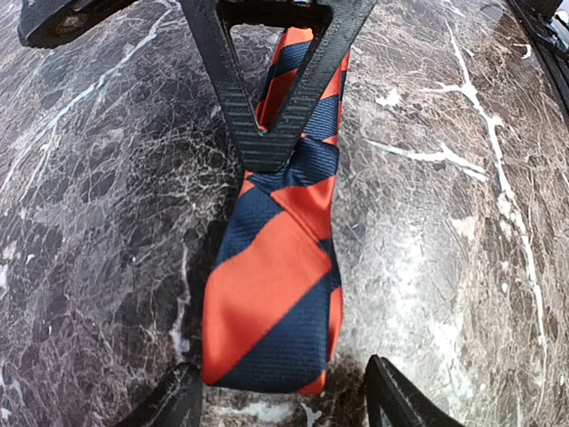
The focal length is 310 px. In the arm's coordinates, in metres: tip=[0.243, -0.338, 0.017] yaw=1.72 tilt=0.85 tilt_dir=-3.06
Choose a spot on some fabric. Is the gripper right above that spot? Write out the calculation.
Fabric: pixel (273, 302)
Where the gripper would land: (284, 376)
Offset right in the picture ≈ -0.005 m
Offset up in the picture ≈ 0.023 m
Picture right, in the arm's axes = (cos(yaw), sin(yaw)) = (cos(1.72), sin(1.72)) = (-0.149, 0.989)
Picture up, in the arm's axes = (-sin(yaw), cos(yaw)) = (-0.989, -0.149)
Move = offset right × picture right + offset up × picture up = -0.005 × (-0.149, 0.989) + 0.023 × (-0.989, -0.149) = (-0.022, -0.008) m
Target = tip + move = (0.243, -0.338) + (-0.022, -0.008) = (0.221, -0.346) m
Length of the move = √((-0.022)² + (-0.008)²) = 0.023 m
Lined up (within 0.02 m)? 0.023 ≥ 0.02, so no
